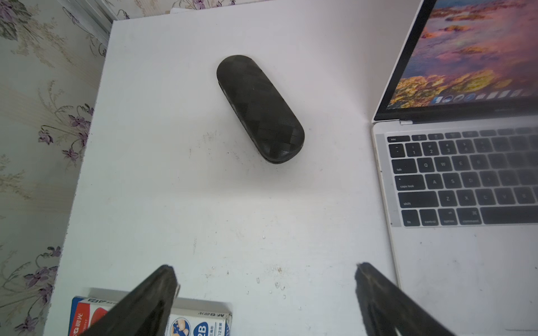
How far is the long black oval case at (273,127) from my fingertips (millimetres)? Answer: 160
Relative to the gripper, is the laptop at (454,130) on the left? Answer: nope
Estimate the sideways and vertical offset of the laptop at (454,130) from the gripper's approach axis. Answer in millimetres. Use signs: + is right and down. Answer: 227, -21
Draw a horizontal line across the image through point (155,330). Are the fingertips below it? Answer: nope
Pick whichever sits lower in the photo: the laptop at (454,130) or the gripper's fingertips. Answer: the gripper's fingertips
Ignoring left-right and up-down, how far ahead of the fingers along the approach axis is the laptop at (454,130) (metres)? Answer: 0.158
